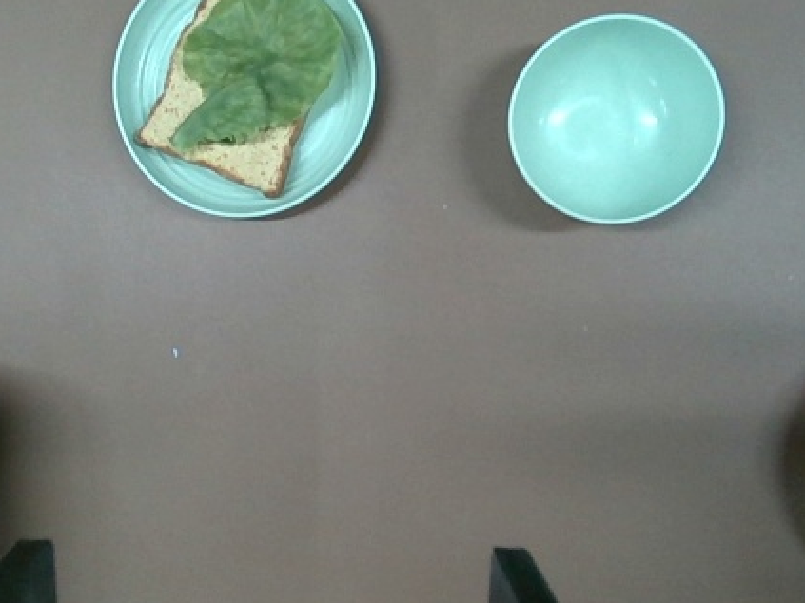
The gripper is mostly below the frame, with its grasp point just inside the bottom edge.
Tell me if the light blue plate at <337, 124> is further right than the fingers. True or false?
True.
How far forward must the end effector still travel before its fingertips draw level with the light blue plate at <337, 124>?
39.7 centimetres in the pointing direction.
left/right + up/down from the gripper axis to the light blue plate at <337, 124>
Move the gripper 2.3 centimetres right and 16.4 centimetres up.
